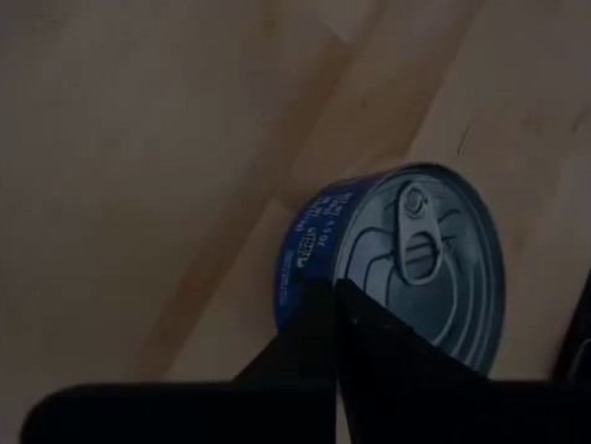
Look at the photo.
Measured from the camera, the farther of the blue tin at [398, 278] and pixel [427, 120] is pixel [427, 120].
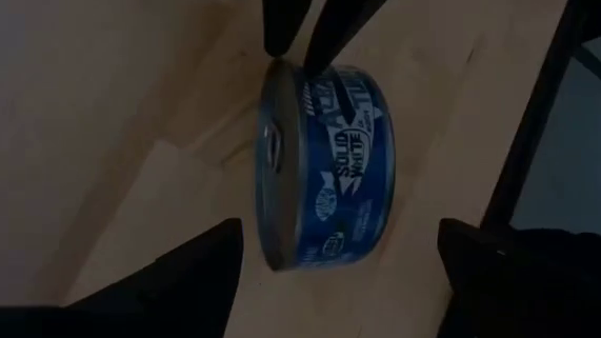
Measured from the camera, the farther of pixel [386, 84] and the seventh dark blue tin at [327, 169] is pixel [386, 84].
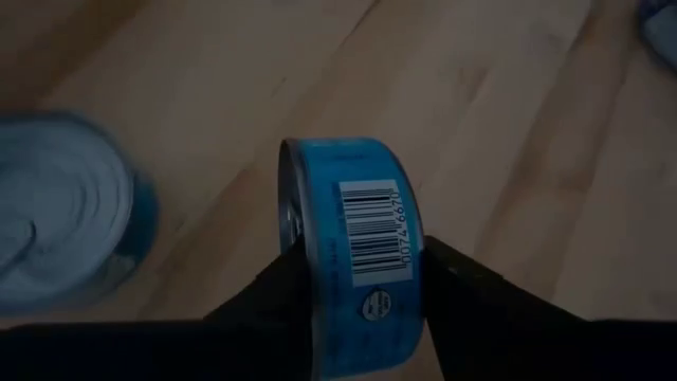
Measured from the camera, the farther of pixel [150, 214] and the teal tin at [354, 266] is pixel [150, 214].
